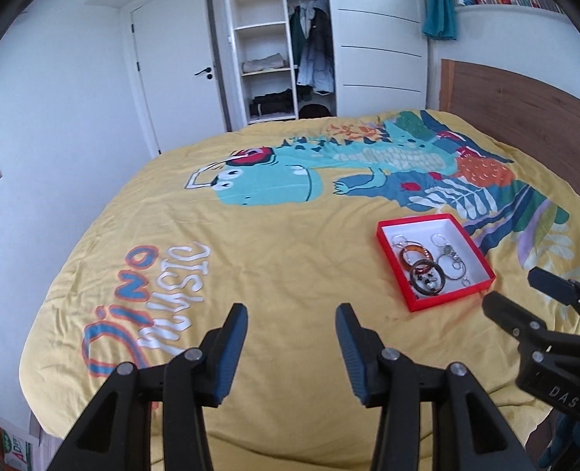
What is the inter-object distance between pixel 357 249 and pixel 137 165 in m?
2.295

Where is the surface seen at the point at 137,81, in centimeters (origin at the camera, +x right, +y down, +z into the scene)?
(-149.8, -153.8, 162.6)

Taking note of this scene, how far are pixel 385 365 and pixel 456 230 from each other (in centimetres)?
52.9

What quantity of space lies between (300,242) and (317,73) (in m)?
1.432

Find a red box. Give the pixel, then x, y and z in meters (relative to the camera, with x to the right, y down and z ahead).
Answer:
(486, 271), at (0.399, 0.068, 0.361)

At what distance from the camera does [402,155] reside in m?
0.806

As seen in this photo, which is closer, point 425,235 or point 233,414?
point 233,414

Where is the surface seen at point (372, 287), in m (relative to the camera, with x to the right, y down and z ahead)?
(0.147, 0.092, 0.402)

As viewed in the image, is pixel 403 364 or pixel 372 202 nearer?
pixel 403 364

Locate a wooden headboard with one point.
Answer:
[529,113]

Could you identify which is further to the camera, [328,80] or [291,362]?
[328,80]

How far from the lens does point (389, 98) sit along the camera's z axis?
144.0 cm

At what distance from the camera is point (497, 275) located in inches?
14.07

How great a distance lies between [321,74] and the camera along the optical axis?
4.481 ft

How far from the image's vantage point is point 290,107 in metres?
1.608

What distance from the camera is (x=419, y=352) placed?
293 mm

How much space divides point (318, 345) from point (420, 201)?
1.490 ft

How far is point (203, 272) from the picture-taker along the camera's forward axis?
0.469 m

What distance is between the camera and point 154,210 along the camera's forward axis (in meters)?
0.680
